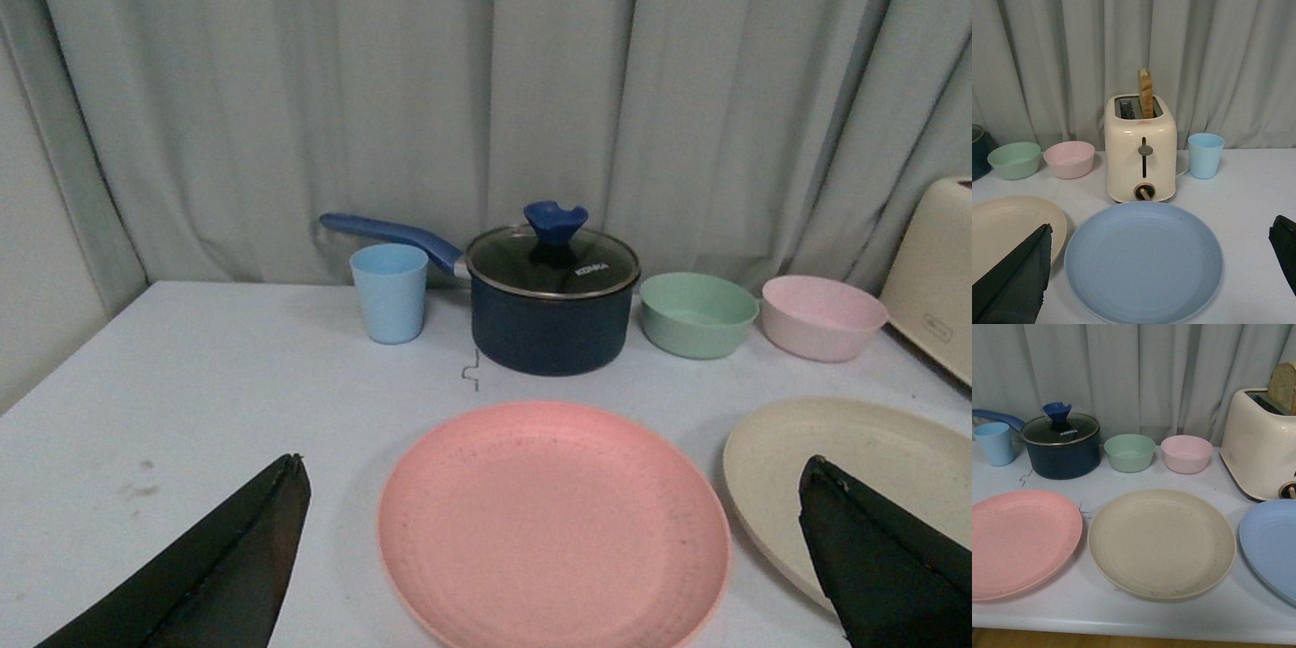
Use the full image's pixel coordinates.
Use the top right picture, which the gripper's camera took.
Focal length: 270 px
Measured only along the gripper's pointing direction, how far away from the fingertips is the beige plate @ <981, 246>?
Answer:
About 0.232 meters along the axis.
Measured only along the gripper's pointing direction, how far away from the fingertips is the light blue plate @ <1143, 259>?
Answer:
About 0.204 meters along the axis.
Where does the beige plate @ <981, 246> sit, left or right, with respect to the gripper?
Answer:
Left, I think.
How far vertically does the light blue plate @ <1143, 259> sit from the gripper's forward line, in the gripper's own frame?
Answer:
Go 0.257 meters down.
